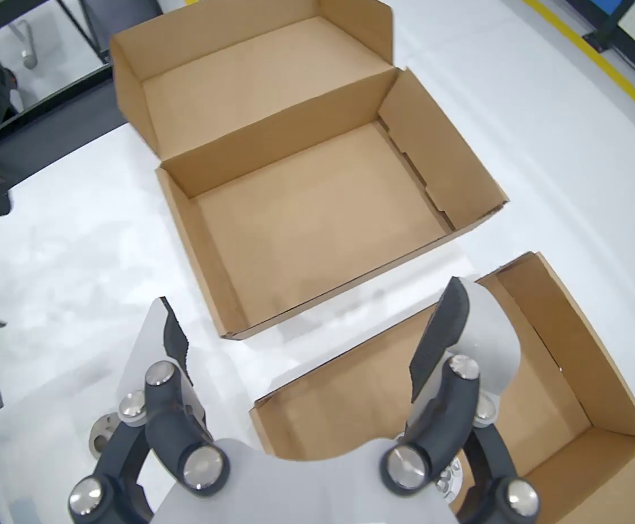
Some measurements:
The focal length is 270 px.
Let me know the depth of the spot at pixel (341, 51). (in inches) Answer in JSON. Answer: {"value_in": 14.4}
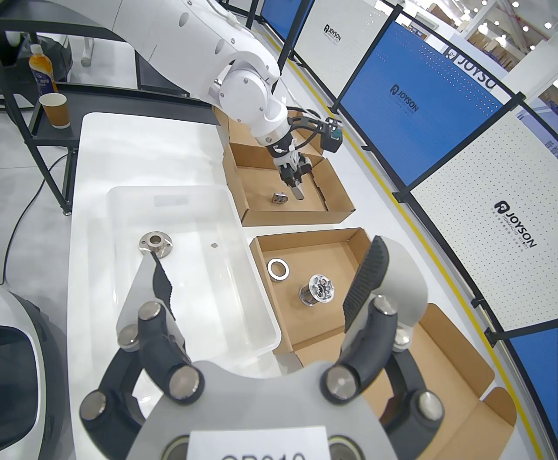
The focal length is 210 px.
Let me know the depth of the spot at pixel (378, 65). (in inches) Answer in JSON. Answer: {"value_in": 41.1}
